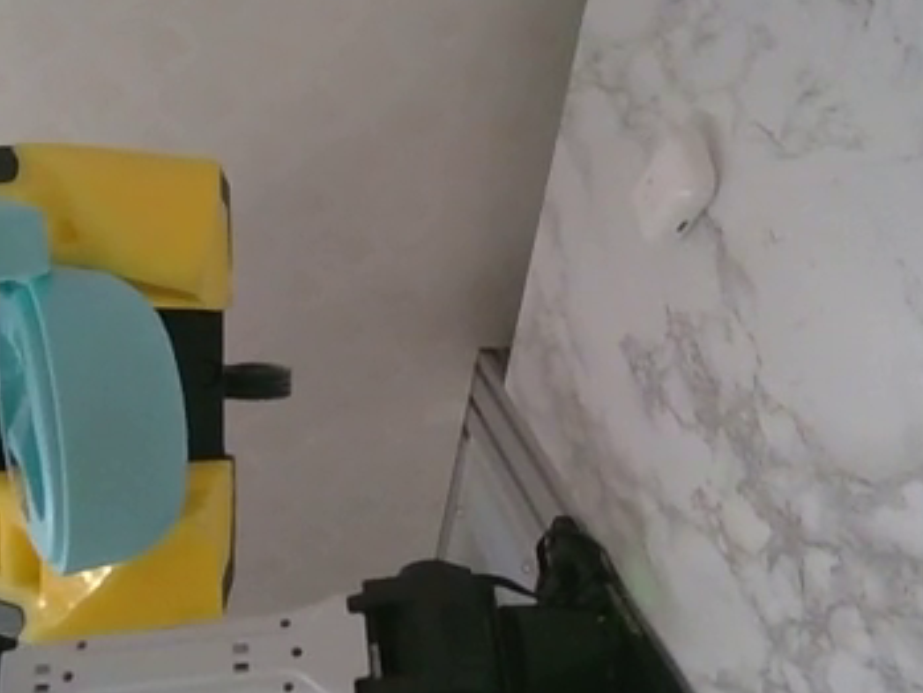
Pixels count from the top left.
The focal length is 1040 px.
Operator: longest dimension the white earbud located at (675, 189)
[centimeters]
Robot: 5.7 centimeters, roughly.
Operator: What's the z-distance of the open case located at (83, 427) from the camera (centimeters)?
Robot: Close to 12.1 centimeters.
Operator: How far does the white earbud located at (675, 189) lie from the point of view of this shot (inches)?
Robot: About 20.3 inches.
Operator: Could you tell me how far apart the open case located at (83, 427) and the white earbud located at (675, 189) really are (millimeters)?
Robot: Just about 447 millimeters.
